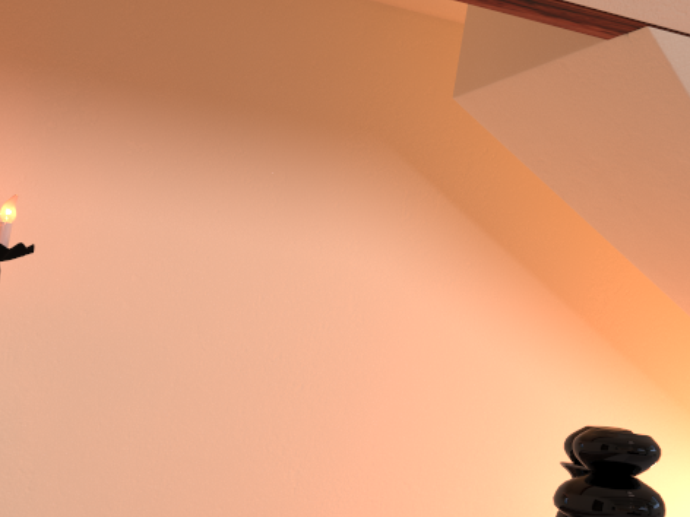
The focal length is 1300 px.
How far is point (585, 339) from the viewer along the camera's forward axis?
3699 millimetres

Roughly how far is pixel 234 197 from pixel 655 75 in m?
1.33

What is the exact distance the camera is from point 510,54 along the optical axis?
2738 millimetres

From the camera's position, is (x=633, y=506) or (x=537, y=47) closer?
(x=633, y=506)

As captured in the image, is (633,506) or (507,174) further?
(507,174)

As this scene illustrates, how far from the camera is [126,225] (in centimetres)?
326

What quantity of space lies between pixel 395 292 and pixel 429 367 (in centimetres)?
23

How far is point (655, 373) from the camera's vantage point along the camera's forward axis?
3.78 metres

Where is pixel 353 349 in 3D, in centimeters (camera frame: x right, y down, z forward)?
(2, 24, 345)

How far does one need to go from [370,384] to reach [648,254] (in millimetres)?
853

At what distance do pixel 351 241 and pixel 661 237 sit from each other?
2.93 feet

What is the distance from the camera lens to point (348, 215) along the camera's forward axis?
136 inches

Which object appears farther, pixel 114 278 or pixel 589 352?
pixel 589 352

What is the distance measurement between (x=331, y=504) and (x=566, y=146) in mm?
1195

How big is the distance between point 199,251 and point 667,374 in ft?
4.74

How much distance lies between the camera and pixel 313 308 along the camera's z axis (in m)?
3.42

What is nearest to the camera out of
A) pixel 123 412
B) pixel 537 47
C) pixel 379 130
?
pixel 537 47

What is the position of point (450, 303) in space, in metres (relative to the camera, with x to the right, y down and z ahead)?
(0.29, 0.12, 3.56)

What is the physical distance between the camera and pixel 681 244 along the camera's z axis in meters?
2.86

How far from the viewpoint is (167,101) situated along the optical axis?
131 inches

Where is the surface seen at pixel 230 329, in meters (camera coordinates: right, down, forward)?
(-0.30, 0.18, 3.34)

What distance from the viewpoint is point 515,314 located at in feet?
11.9

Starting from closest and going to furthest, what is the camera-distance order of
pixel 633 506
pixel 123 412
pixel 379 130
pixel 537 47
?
pixel 633 506
pixel 537 47
pixel 123 412
pixel 379 130
